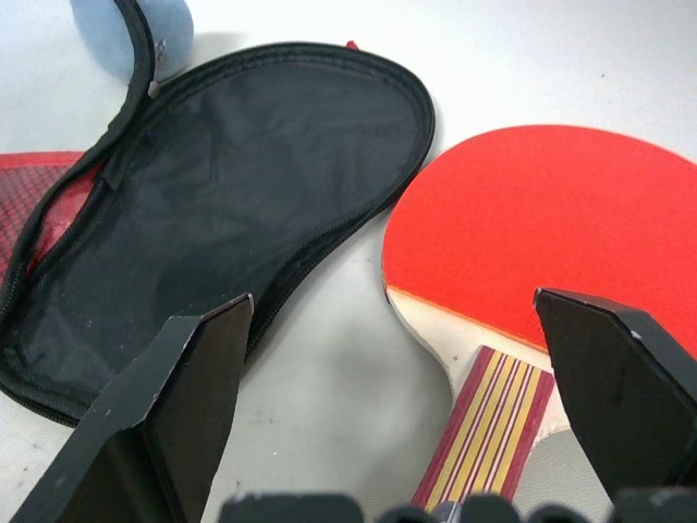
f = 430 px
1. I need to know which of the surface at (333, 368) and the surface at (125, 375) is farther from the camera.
the surface at (333, 368)
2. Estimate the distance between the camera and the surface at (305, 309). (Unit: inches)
7.3 in
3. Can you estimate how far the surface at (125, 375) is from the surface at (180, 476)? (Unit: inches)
0.7 in
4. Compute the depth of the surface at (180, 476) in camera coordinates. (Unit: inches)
2.5 in
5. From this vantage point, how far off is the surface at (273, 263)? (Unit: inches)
7.7 in
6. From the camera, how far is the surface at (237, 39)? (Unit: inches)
12.4 in
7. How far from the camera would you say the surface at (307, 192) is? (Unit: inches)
8.8 in
